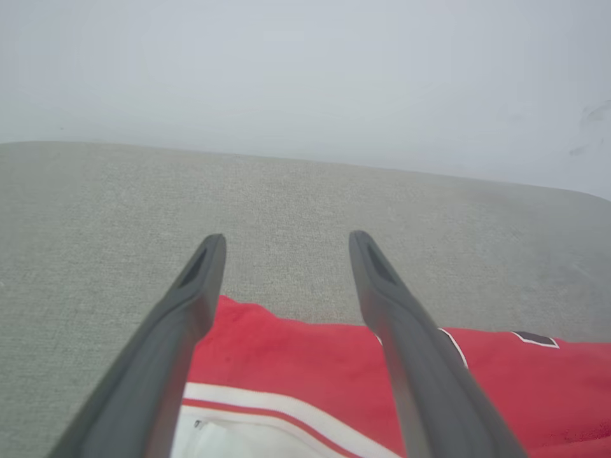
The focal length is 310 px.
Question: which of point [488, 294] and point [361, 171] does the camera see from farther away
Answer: Point [361, 171] is deeper.

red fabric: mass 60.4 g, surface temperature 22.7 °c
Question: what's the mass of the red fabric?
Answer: 60.4 g

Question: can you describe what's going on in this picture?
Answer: two dark gripper fingers reach in from the bottom of the view, pointing at a red piece of fabric with white stripes. the fabric is lying on a plain grey surface, with a pale, blank background behind it.

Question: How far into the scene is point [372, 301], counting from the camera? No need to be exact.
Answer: I'd say 8 cm.

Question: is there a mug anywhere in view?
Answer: no, there isn't one

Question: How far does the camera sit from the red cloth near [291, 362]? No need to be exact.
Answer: Somewhere near 22 cm.

